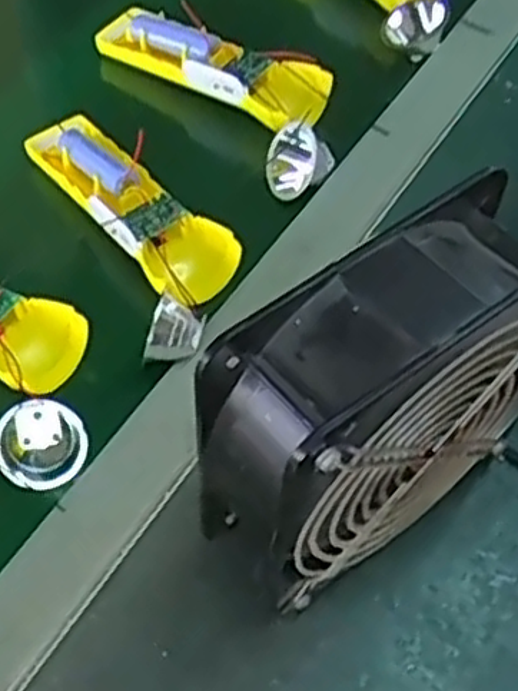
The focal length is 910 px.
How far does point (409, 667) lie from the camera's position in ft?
1.257

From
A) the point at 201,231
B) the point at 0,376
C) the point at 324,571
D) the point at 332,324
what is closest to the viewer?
the point at 332,324

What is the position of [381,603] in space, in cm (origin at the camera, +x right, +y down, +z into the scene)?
(5.4, 11.3, 39.9)

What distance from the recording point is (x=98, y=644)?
37.5 centimetres

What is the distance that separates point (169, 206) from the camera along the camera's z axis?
490 mm

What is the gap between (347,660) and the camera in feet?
1.251

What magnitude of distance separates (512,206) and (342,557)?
0.259m

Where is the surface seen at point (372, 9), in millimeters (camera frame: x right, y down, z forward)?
(71, -212, 602)

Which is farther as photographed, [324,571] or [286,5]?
[286,5]

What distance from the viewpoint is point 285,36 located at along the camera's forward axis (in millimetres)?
630

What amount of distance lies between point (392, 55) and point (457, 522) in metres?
0.306

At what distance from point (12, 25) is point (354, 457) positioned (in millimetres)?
571

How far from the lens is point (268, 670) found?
1.238 feet

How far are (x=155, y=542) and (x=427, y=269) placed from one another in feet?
0.581

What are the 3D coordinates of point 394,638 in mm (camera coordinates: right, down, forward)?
(58, 126, 390)

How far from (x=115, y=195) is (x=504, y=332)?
0.238 m

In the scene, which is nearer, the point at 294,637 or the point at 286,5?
the point at 294,637

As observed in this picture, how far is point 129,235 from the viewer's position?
1.572ft

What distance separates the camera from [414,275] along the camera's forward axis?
0.315m

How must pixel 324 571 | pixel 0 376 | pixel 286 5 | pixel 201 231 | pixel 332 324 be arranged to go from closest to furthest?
1. pixel 332 324
2. pixel 324 571
3. pixel 0 376
4. pixel 201 231
5. pixel 286 5

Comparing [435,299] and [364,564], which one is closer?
[435,299]

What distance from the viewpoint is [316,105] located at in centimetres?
55.4

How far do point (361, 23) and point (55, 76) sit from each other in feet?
0.899
